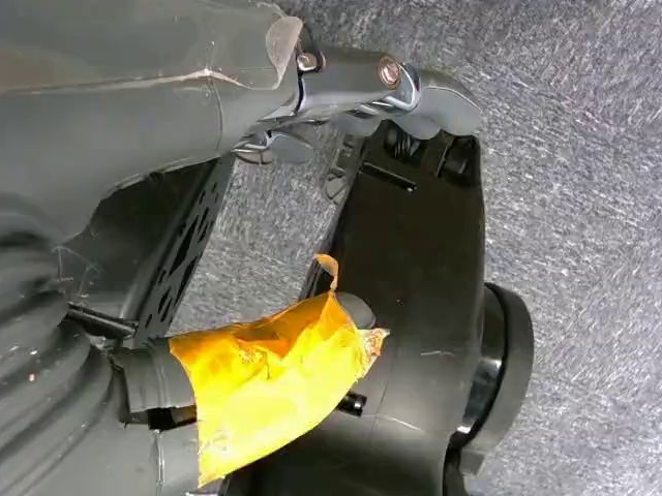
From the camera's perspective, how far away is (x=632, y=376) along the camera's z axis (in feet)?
3.22

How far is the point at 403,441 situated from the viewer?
0.806 feet

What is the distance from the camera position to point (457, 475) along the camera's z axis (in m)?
0.27

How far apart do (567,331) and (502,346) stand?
80.1 centimetres

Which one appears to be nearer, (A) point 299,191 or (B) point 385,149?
(B) point 385,149

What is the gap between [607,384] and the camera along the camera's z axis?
3.284 feet

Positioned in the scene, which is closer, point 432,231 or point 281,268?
point 432,231

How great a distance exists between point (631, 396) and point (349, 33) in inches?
40.86

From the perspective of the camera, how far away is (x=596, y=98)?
0.73m

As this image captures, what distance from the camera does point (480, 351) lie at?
269mm

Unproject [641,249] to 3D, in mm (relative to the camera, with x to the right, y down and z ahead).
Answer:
(630, 3, 841)

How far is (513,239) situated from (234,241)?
563 millimetres

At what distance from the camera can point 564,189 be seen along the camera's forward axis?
810 mm

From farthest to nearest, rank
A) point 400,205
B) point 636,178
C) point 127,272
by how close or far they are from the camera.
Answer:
point 636,178, point 400,205, point 127,272

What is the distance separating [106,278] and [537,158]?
0.77 meters

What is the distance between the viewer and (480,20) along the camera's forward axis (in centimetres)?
70.2

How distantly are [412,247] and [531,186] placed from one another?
2.064 feet

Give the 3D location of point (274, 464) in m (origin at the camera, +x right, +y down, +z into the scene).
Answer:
(-0.029, 0.113, 0.232)

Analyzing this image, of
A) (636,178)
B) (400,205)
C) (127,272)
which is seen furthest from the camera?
(636,178)

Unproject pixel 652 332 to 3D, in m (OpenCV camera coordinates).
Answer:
(0.717, 0.189, 0.922)

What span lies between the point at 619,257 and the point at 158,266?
0.91 meters

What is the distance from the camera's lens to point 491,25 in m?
0.70

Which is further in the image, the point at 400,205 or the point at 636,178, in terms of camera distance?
the point at 636,178
